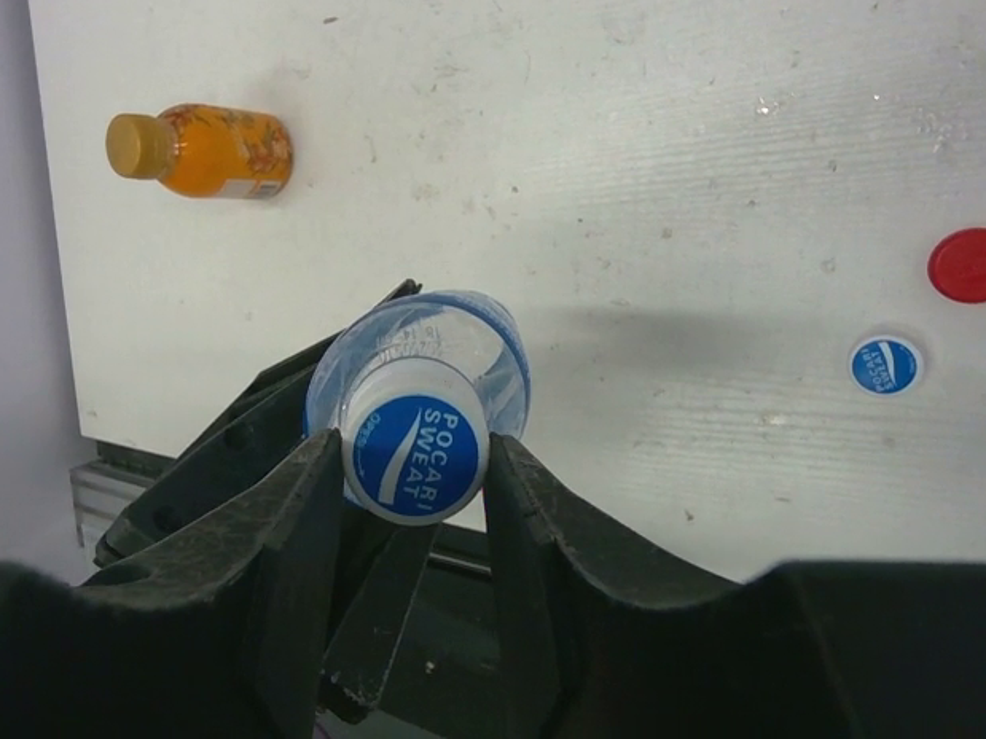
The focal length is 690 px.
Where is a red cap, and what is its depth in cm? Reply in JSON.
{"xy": [977, 257], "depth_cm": 28.7}
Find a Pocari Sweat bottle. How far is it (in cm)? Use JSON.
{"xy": [418, 387], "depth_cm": 13.4}
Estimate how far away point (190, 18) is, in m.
0.552
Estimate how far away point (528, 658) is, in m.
0.091
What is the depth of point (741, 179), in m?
0.342
